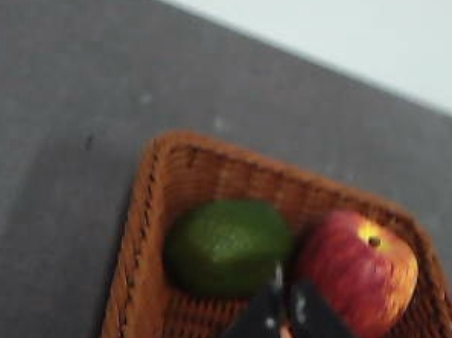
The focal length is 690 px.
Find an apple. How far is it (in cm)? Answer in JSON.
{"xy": [356, 261], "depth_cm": 38.1}
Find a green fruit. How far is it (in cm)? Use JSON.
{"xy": [229, 245], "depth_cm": 37.3}
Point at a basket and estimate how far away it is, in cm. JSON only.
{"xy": [160, 329], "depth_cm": 36.6}
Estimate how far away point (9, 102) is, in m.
0.485
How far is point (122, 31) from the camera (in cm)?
63.8
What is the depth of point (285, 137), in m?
0.609
